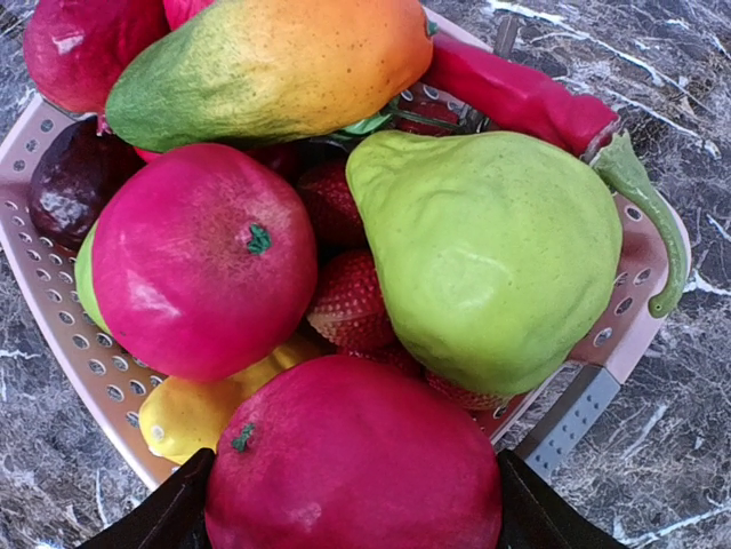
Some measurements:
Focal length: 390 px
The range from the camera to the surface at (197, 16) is 9 centimetres.
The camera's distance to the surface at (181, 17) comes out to 12 centimetres.
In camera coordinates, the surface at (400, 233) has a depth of 9 centimetres.
